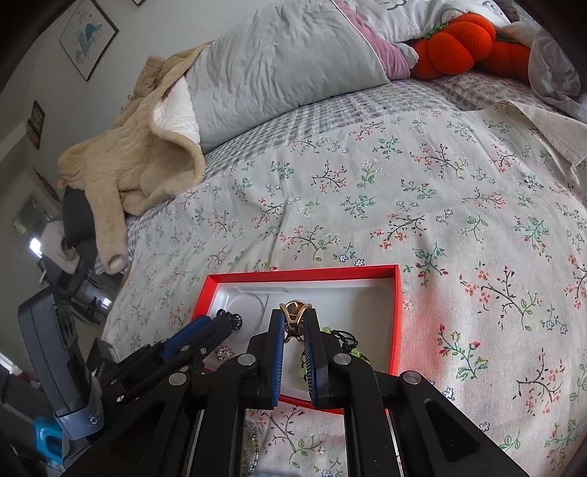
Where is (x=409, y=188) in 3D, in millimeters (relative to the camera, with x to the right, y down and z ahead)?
(143, -87, 246)

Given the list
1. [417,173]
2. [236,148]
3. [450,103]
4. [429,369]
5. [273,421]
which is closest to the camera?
[429,369]

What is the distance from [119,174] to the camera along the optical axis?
702 millimetres

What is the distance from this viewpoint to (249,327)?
18.8 centimetres

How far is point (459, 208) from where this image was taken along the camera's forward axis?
0.185 m

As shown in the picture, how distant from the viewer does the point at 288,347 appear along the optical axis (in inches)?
6.31

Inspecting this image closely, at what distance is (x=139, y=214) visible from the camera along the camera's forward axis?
0.730 metres

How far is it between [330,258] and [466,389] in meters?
0.174

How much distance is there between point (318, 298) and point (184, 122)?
629 millimetres

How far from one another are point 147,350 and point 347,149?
0.349 metres

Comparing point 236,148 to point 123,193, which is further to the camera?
point 123,193

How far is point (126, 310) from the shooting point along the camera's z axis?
1.281 ft

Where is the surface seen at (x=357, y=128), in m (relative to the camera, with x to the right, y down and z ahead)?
(0.098, -0.203, 0.301)

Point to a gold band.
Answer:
[295,310]

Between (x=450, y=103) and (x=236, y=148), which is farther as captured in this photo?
(x=236, y=148)

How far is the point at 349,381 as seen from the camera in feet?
0.219

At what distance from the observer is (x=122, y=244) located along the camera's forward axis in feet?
2.197

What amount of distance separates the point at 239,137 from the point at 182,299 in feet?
1.736
